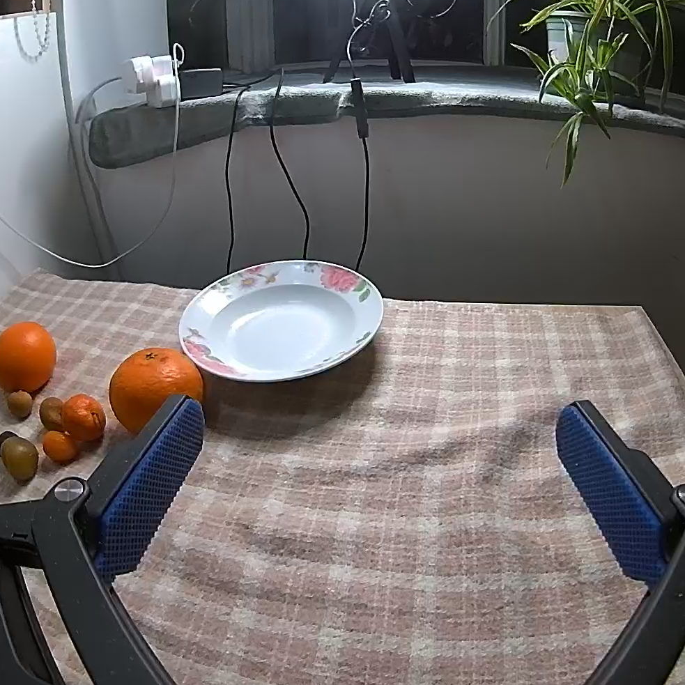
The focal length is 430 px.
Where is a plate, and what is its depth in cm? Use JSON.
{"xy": [207, 359], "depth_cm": 31.1}
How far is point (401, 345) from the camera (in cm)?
36.7
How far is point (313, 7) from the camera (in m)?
1.084
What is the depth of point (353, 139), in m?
0.488
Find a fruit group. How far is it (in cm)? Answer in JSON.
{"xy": [52, 417], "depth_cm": 25.5}
